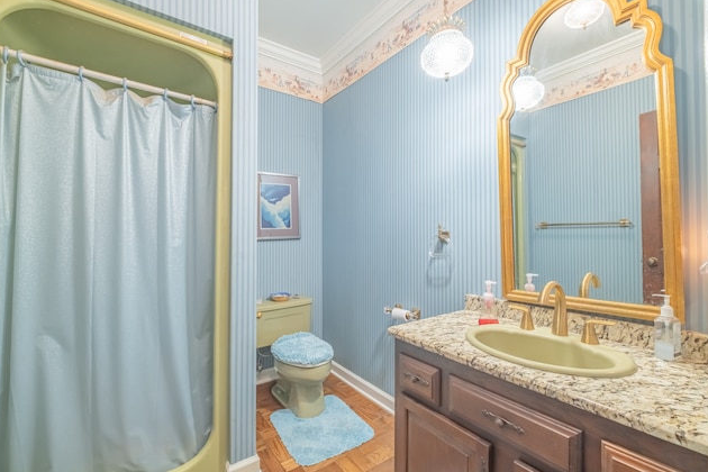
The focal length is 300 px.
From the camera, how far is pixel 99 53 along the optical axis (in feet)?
4.60

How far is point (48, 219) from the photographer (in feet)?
3.82

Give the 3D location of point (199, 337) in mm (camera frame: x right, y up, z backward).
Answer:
(-756, -497, -1471)

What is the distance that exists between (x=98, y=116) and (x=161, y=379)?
1168 mm

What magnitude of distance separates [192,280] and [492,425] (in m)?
1.37

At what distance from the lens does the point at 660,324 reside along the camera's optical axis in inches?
37.3

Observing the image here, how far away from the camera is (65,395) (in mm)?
1179

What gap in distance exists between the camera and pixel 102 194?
4.16 feet

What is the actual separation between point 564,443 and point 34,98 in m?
2.05

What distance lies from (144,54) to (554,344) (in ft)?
7.10

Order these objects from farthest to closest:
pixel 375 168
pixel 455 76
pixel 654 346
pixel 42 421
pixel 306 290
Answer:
pixel 306 290 > pixel 375 168 > pixel 455 76 > pixel 42 421 > pixel 654 346

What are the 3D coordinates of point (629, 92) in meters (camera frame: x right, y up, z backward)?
(1.01, 0.53, -1.09)

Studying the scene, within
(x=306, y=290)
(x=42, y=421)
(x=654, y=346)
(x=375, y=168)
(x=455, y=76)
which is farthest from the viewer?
(x=306, y=290)

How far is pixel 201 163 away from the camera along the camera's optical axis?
58.1 inches

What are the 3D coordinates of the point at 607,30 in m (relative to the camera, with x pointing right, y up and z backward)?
(0.98, 0.79, -1.15)

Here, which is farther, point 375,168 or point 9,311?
point 375,168

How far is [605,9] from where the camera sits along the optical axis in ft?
3.81

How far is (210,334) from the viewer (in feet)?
4.83

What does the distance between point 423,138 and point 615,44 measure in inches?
37.1

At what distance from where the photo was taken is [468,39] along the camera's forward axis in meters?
1.49

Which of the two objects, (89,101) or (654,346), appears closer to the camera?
(654,346)

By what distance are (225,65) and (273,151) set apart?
3.69 ft
